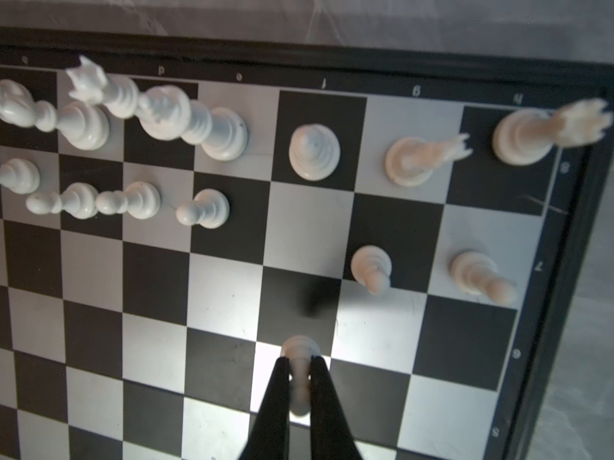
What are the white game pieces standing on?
Chessboard
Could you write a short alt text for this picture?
A dark gripper reaches for a white chess piece on a board, seen from above.
What's the depth of the point at (230, 397) in this frame? Reply in plain English.
From the viewpoint of this photo, the point at (230, 397) is 5.1 inches away.
Tell me if the point at (405, 354) is beyond 10 inches from the camera. (yes/no)
no
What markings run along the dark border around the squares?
Small pale letters and numbers are printed along the border.
what is distance of the white pawn at (299, 375) to the camera
Reply in plain English.
The white pawn at (299, 375) lies at roughly 3.5 inches from the camera.
